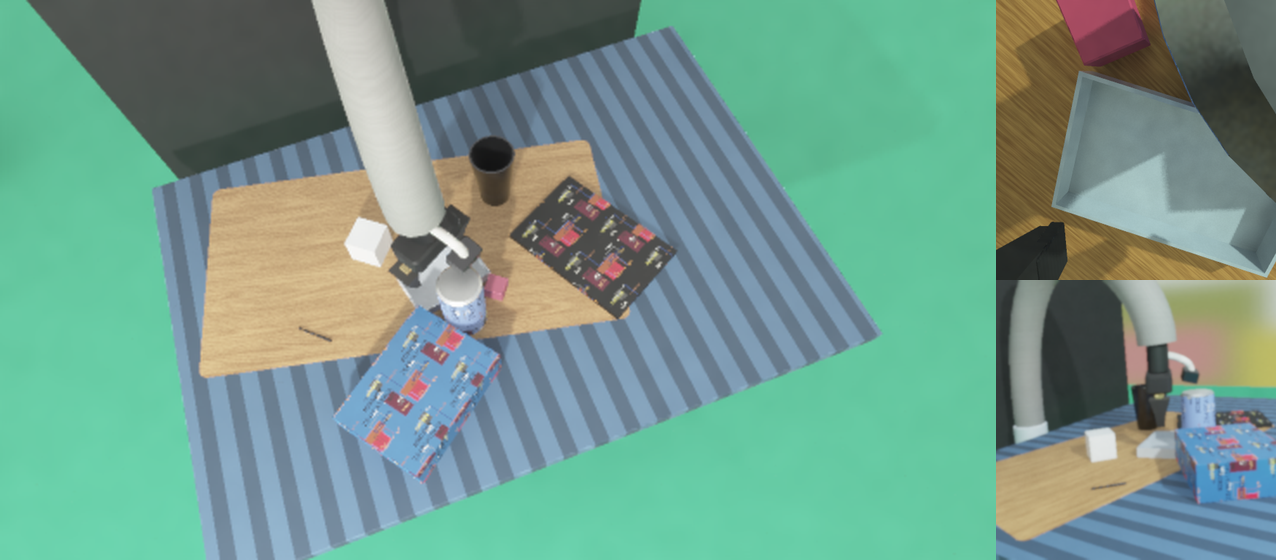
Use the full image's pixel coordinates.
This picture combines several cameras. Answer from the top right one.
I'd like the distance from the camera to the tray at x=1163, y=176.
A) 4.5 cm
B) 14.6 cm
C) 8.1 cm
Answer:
B
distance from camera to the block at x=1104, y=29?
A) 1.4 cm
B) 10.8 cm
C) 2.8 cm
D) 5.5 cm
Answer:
B
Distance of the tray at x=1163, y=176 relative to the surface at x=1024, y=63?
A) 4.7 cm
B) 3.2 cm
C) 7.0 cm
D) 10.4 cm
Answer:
D
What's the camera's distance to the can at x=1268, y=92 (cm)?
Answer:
1.5 cm.
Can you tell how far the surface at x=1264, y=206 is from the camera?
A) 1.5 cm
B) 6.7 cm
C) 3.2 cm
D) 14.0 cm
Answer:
D
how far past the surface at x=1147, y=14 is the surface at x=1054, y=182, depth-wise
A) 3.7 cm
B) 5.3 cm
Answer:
A
